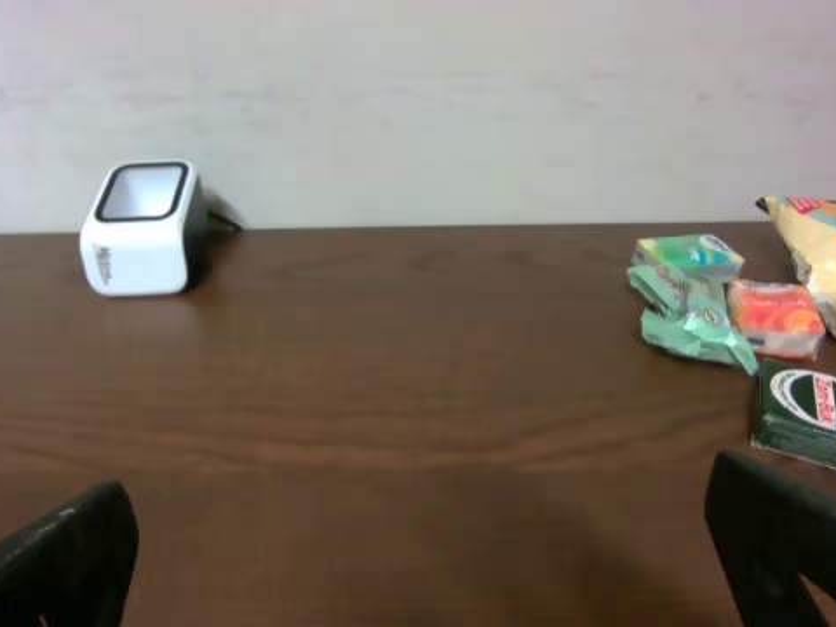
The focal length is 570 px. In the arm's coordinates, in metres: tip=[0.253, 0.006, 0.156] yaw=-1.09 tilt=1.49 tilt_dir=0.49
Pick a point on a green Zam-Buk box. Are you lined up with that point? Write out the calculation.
Green Zam-Buk box: at (822, 424)
Where the gripper would land if lowered vertically: below the image
Error right in the image ≈ 0.227 m
Error up in the image ≈ 0.173 m
Image right, in the arm's axes = (cos(yaw), sin(yaw)) = (cos(-1.09), sin(-1.09)) = (0.462, -0.887)
Image up, in the arm's axes = (-sin(yaw), cos(yaw)) = (0.887, 0.462)
Move = error right × image right + error up × image up = 0.227 × (0.462, -0.887) + 0.173 × (0.887, 0.462) = (0.258, -0.121) m
Goal = tip + move = (0.253, 0.006) + (0.258, -0.121) = (0.511, -0.115) m
Length of the move = √(0.258² + (-0.121)²) = 0.285 m
Lined up (within 0.02 m)? 0.285 ≥ 0.02, so no
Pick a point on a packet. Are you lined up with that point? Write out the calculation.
Packet: at (692, 330)
Where the gripper would land if lowered vertically: below the image
Error right in the image ≈ 0.191 m
Error up in the image ≈ 0.260 m
Image right, in the arm's axes = (cos(yaw), sin(yaw)) = (cos(-1.09), sin(-1.09)) = (0.462, -0.887)
Image up, in the arm's axes = (-sin(yaw), cos(yaw)) = (0.887, 0.462)
Move = error right × image right + error up × image up = 0.191 × (0.462, -0.887) + 0.260 × (0.887, 0.462) = (0.319, -0.049) m
Goal = tip + move = (0.253, 0.006) + (0.319, -0.049) = (0.572, -0.043) m
Length of the move = √(0.319² + (-0.049)²) = 0.323 m
Lined up (within 0.02 m)? 0.323 ≥ 0.02, so no
